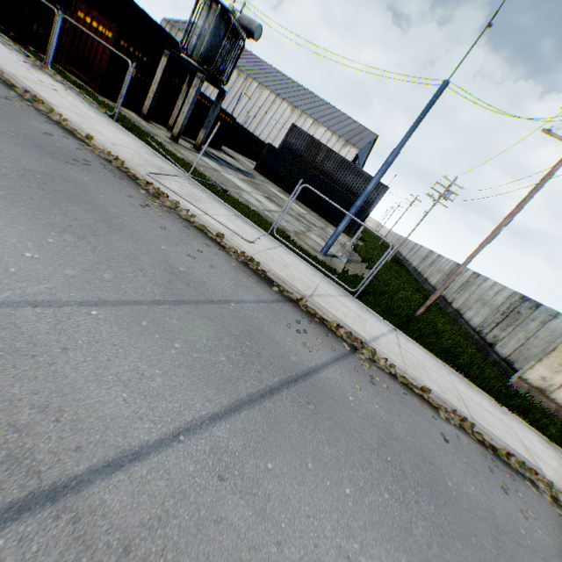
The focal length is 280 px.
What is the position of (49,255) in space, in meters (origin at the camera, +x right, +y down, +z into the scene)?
(-2.98, -0.32, 3.62)

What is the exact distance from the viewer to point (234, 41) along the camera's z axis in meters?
14.2

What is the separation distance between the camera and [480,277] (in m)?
19.2

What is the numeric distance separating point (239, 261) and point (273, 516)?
5344 mm

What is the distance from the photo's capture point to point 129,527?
1966mm

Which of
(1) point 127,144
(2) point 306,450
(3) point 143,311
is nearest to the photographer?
(2) point 306,450

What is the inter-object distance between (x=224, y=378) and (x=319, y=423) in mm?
1486

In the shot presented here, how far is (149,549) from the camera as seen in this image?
193 cm

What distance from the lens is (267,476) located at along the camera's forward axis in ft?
9.34

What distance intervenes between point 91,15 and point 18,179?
46.8ft

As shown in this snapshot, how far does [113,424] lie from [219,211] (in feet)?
24.5

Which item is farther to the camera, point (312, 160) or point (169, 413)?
point (312, 160)

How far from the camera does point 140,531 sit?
1.98m

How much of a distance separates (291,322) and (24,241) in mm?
4432

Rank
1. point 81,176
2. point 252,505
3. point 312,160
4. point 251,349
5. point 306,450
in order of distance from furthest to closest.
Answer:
1. point 312,160
2. point 81,176
3. point 251,349
4. point 306,450
5. point 252,505

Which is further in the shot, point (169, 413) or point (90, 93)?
point (90, 93)

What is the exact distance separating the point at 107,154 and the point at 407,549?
33.6 feet

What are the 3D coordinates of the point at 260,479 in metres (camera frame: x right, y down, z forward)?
(-0.20, 1.96, 2.78)

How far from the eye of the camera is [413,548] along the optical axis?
3.12 m

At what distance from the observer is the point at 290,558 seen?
2.37 metres

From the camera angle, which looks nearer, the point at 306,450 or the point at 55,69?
the point at 306,450

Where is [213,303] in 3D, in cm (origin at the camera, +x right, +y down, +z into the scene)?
(-117, 39, 488)

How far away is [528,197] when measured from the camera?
10.5 metres
